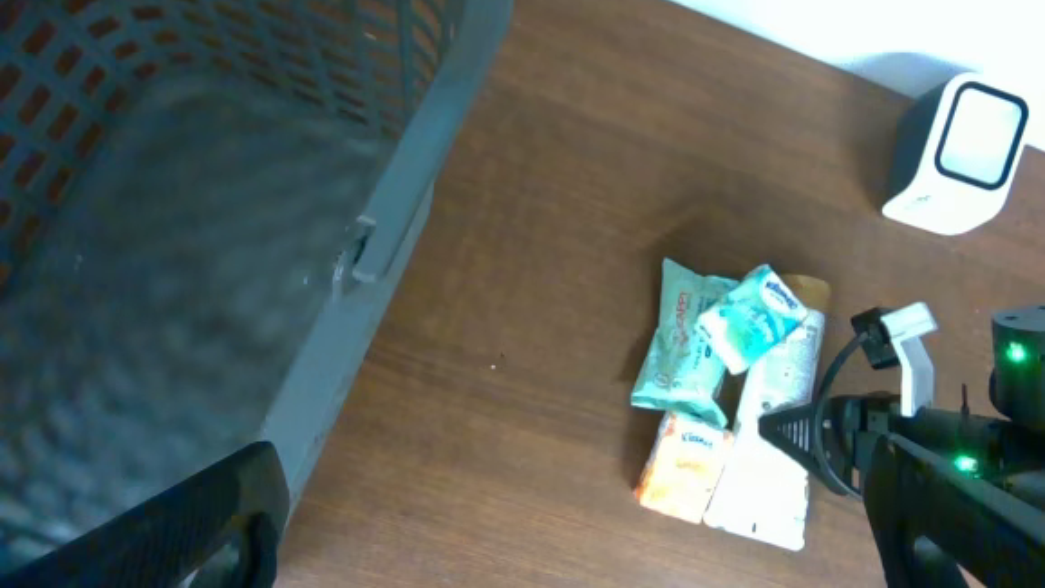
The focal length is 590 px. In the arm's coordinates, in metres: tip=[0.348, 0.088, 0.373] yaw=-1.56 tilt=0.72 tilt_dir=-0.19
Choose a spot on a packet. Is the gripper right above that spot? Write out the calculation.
Packet: at (680, 373)
Spot straight below the gripper: (491, 424)
Offset right in the picture ≈ 0.148 m
Offset up in the picture ≈ 0.041 m
Picture right, in the arm's axes = (cos(yaw), sin(yaw)) = (cos(-1.56), sin(-1.56)) = (0.011, -1.000)
Picture up, in the arm's axes = (-sin(yaw), cos(yaw)) = (1.000, 0.011)
Move = offset right × picture right + offset up × picture up = 0.148 × (0.011, -1.000) + 0.041 × (1.000, 0.011) = (0.043, -0.148) m
Target = tip + move = (0.348, 0.088) + (0.043, -0.148) = (0.391, -0.060) m
Length of the move = √(0.043² + (-0.148)²) = 0.154 m
Lined up (within 0.02 m)? 0.154 ≥ 0.02, so no
